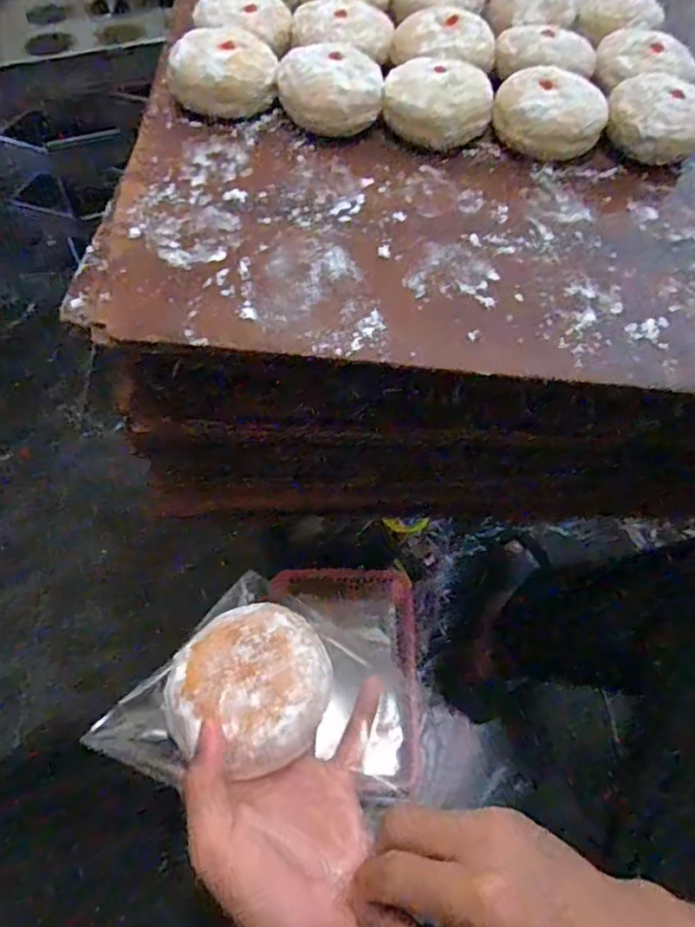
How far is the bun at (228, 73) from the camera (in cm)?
49.8
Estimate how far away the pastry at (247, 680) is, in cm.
32.9
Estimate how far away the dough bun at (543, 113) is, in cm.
50.3
